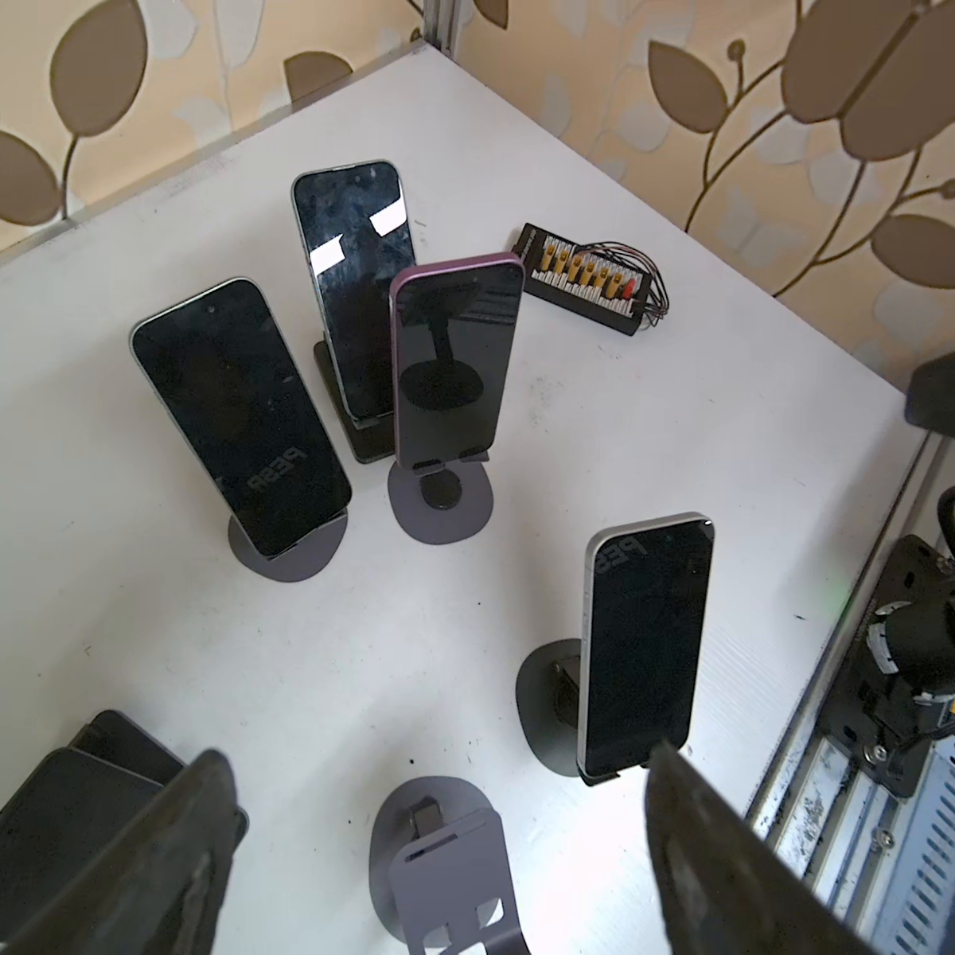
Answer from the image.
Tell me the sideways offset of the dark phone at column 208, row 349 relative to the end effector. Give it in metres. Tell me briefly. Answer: Estimate: 0.121 m to the left.
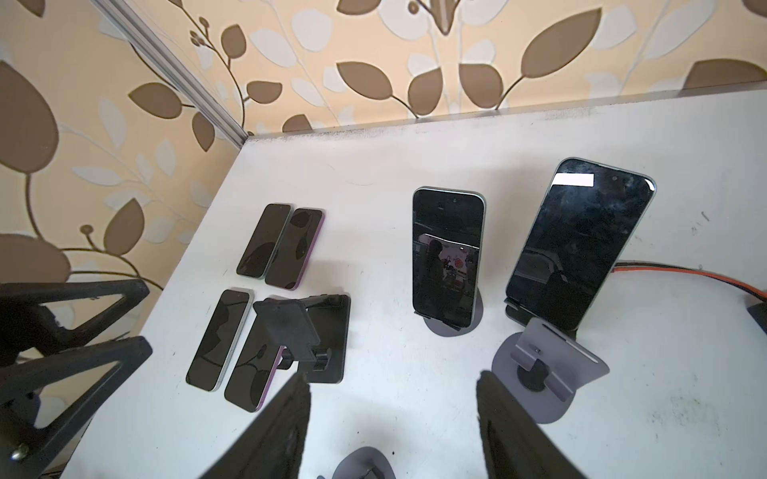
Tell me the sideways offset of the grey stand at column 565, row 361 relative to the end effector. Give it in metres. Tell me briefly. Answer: Estimate: 0.144 m to the right.
